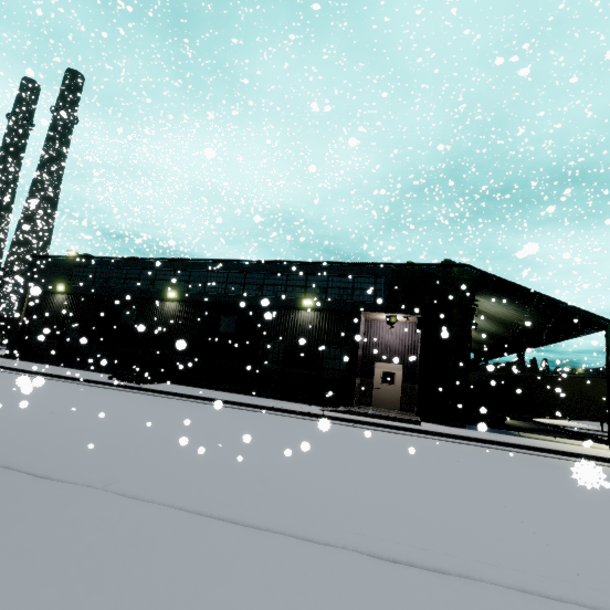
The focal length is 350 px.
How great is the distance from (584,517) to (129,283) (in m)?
24.6

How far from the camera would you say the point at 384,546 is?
354 centimetres

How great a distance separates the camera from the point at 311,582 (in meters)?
2.82

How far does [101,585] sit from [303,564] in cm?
159

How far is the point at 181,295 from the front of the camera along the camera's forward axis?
22.2m

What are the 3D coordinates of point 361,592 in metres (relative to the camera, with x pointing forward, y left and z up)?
(2.78, -0.44, -2.27)

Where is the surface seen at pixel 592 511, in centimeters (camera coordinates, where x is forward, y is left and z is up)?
(694, -546, -393)

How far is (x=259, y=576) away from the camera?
9.16ft

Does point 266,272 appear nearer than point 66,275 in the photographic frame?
Yes

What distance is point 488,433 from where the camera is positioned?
15.8 m

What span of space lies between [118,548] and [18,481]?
209 centimetres

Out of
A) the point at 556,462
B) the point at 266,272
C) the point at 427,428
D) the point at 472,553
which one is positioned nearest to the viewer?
the point at 472,553

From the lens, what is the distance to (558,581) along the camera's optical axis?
3357mm

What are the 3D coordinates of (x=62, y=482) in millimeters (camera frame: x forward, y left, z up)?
(4109, 2923, -2138)

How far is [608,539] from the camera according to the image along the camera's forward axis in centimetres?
552

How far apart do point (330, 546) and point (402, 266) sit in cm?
1686

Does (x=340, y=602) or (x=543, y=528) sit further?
(x=543, y=528)

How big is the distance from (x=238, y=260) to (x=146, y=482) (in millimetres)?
17229

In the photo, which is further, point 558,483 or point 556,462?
point 556,462

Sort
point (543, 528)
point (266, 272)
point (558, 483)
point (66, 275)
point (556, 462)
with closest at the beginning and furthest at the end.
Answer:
point (543, 528) → point (558, 483) → point (556, 462) → point (266, 272) → point (66, 275)

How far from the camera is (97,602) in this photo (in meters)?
2.25

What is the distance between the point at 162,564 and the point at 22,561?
101cm

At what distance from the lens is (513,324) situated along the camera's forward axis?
75.0 feet
